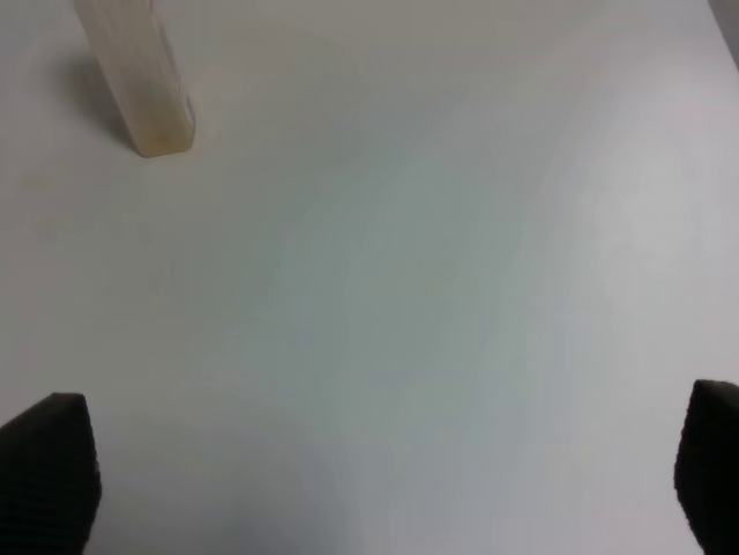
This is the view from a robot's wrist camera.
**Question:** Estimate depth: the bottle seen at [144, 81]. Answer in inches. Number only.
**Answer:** 16.5

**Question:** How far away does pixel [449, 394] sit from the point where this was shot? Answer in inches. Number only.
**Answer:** 15.1

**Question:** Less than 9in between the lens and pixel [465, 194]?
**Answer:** nope

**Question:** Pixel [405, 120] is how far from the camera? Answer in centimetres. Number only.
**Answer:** 50.4

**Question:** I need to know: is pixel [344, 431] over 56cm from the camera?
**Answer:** nope

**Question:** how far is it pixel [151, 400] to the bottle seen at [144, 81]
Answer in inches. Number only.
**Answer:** 7.4

